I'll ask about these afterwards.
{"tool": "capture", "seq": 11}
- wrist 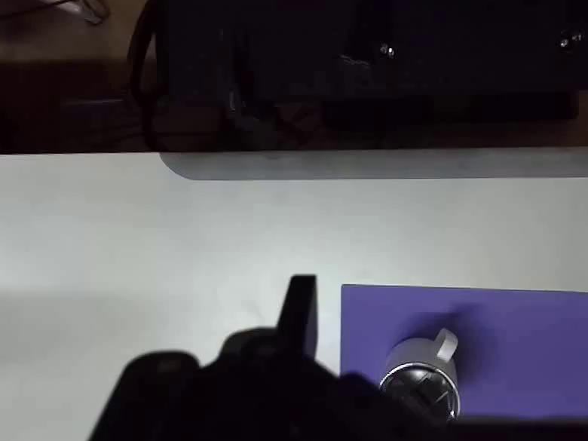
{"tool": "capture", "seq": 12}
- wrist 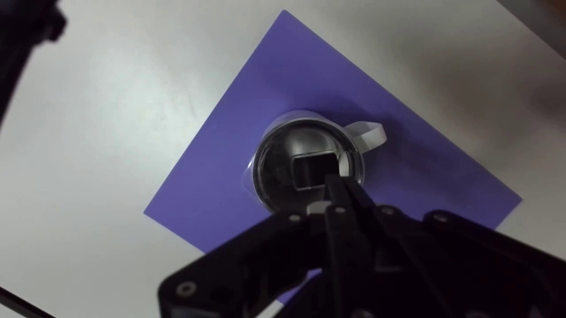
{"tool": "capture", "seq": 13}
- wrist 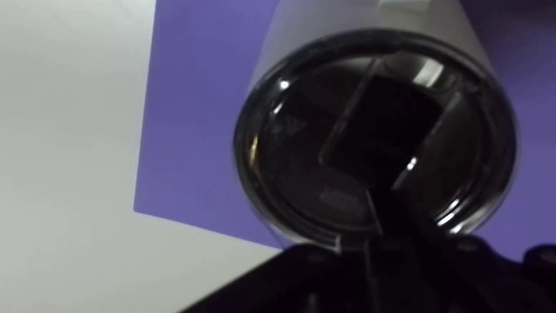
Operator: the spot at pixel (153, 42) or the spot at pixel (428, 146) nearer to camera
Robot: spot at pixel (428, 146)
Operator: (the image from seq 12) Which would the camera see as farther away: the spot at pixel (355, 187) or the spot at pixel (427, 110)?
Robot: spot at pixel (427, 110)
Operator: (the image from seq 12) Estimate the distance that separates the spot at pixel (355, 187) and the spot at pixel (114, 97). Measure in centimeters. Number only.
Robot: 28.5
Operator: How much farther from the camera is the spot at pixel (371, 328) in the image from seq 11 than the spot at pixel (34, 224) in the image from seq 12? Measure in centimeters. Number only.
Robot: 29.4
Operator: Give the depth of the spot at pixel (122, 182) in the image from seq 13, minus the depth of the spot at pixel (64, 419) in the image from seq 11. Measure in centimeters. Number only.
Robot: -45.3
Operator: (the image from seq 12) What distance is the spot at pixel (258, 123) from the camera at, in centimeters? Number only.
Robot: 33.7
